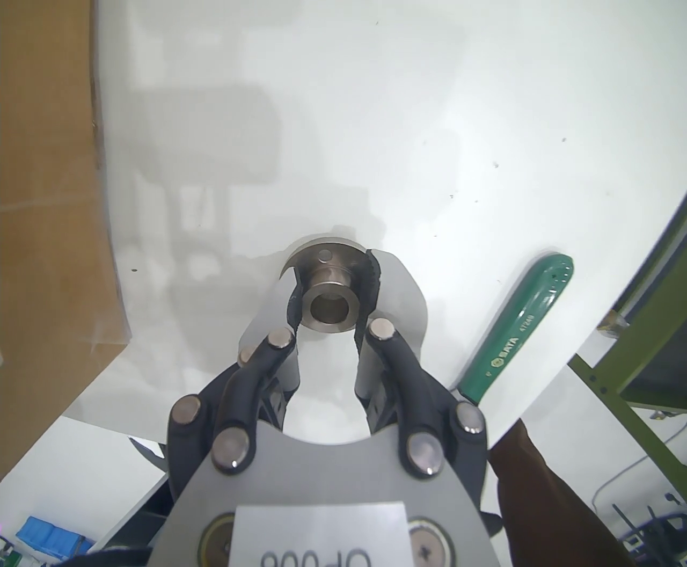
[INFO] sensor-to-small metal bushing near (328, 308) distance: 12.7 cm
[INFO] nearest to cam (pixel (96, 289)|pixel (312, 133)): pixel (312, 133)
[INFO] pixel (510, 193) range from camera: 12.1 cm
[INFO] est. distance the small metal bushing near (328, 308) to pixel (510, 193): 10.6 cm
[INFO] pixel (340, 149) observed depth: 11.8 cm
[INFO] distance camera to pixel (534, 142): 11.0 cm
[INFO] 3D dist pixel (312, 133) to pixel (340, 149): 1.4 cm
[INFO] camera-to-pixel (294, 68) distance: 10.4 cm
